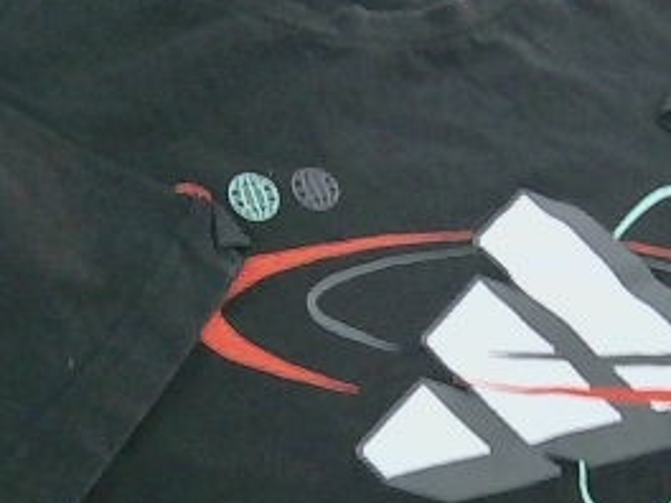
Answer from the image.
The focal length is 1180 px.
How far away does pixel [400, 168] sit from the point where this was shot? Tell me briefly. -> I'd say 0.44 m.
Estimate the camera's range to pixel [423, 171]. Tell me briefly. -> That's 0.44 m.
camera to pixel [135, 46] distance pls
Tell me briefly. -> Its depth is about 0.44 m.
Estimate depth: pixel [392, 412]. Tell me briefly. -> Pixel [392, 412] sits about 0.37 m away.
